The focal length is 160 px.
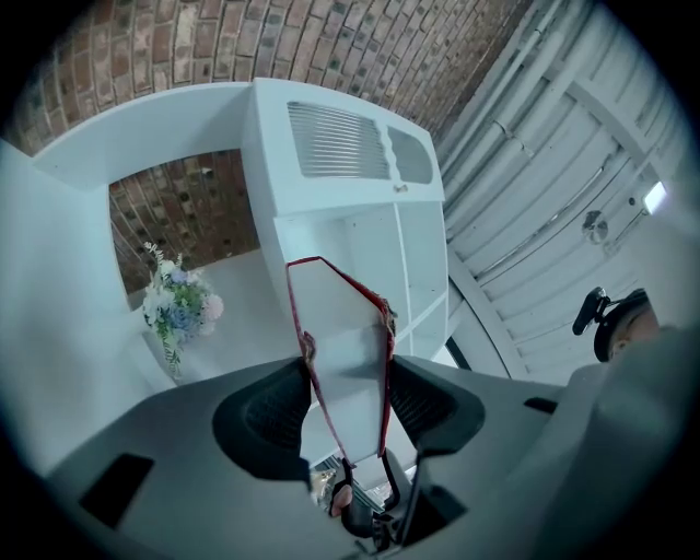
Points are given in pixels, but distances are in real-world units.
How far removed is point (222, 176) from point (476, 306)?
208.2cm

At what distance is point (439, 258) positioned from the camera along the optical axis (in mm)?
705

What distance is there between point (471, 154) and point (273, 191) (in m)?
1.350

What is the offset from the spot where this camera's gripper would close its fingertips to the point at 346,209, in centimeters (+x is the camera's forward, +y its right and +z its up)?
(27.9, -1.7, 22.0)

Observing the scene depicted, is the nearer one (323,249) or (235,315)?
(323,249)

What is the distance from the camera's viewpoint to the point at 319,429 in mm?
494

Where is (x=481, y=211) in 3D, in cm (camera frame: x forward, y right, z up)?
(127.2, 126.0, 62.7)

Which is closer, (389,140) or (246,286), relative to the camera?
(389,140)

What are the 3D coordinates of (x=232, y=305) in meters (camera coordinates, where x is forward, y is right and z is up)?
(0.794, -0.649, -0.159)

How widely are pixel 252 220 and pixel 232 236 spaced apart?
0.476ft

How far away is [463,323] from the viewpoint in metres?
1.522

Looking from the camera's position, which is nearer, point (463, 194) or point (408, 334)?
point (408, 334)

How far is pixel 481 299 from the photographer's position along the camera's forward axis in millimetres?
1445

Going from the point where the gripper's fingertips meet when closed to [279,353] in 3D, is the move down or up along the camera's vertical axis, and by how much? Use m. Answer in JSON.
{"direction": "down", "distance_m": 0.364}

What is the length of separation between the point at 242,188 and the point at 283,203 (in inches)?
21.86

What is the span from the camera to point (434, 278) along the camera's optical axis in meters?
0.747

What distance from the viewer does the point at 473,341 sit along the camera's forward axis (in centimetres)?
147.4

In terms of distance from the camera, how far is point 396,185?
1.359 ft

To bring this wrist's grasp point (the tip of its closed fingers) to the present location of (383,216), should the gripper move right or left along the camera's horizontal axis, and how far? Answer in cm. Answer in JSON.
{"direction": "right", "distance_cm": 9.5}

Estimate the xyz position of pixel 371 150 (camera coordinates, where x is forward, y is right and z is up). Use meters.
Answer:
(0.367, 0.056, 0.330)

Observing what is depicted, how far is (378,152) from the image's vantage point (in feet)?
1.253

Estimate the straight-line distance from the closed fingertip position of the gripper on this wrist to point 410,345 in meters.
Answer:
0.552

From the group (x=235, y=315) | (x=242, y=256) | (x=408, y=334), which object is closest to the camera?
(x=408, y=334)

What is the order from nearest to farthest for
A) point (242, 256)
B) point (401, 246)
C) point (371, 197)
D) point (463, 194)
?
1. point (371, 197)
2. point (401, 246)
3. point (242, 256)
4. point (463, 194)

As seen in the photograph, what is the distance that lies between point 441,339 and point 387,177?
0.845 m

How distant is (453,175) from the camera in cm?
101.2

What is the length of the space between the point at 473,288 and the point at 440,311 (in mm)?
1071
